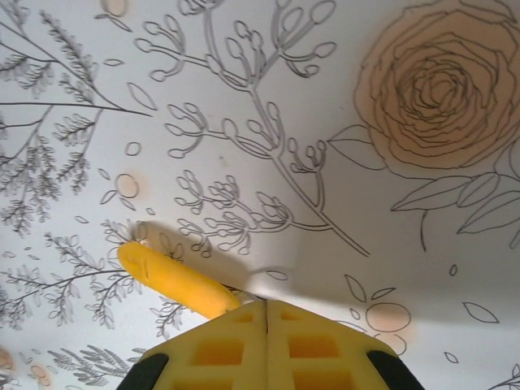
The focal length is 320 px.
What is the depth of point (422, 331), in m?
0.09
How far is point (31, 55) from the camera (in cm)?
10.2
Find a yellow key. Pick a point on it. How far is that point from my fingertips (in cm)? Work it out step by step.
Where the fingertips would meet: pixel (266, 315), depth: about 9.3 cm
Yellow key: pixel (171, 280), depth: about 10.7 cm
Ahead = object depth - fingertip depth = 10.7 - 9.3 = 1.4 cm
Right of the fingertips: about -3.2 cm
Down from the fingertips: about -0.6 cm
Distance = sqrt(ahead^2 + right^2 + down^2) = sqrt(1.4^2 + (-3.2)^2 + (-0.6)^2) = 3.5 cm
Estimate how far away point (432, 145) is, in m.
0.08
